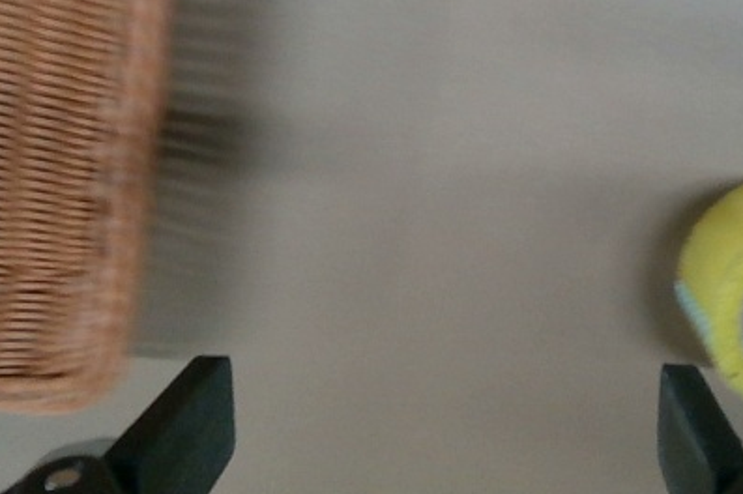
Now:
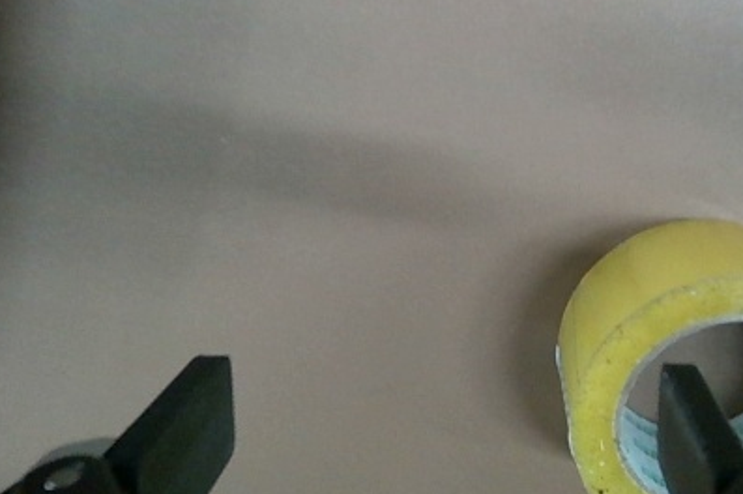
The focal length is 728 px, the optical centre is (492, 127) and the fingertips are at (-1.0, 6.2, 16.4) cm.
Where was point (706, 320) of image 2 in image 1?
out of view
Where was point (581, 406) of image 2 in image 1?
[715, 315]
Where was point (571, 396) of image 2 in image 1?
[707, 309]
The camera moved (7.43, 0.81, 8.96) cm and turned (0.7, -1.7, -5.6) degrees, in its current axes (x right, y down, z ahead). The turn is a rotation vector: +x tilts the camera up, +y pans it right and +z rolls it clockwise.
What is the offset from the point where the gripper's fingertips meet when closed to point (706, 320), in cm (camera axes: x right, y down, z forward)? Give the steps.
In image 1: out of view, so can't triangulate
Depth by eye ≈ 23.4 cm
Right of the camera = (x - centre x) · depth / focal length = (706 - 492) · 23.4 / 728 = 6.9 cm
Down from the camera = (y - centre y) · depth / focal length = (320 - 127) · 23.4 / 728 = 6.2 cm
Offset = (right, down, depth) - fingertips = (6.9, 6.2, 23.4) - (-1.0, 6.2, 16.4) = (7.9, 0.0, 7.0) cm
If I closed now, would that point be between the fingertips? no
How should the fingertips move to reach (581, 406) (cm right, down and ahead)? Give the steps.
In image 1: (715, 315)
Lens distortion: small
With the camera's turn undone = (715, 315) rotated by (-0.7, 1.7, 5.6) degrees = (719, 349)
Parallax in x = 719 - 581 = 138 px
Pixels from centre = 719 - 492 = 227 px
Depth = (focal length · move right - pixels from centre · move ahead) / parallax = (728 · 7.43 - 227 · 8.96) / 138 = (5409.04 - 2033.92) / 138 = 3375.12 / 138 = 24.5 cm
Right of the camera = (x - centre x) · depth / focal length = (581 - 492) · 24.5 / 728 = 3.0 cm
Down from the camera = (y - centre y) · depth / focal length = (406 - 127) · 24.5 / 728 = 9.4 cm
Offset = (right, down, depth) - fingertips = (3.0, 9.4, 24.5) - (-1.0, 6.2, 16.4) = (4.0, 3.2, 8.1) cm
If I closed now, would that point be between the fingertips? no
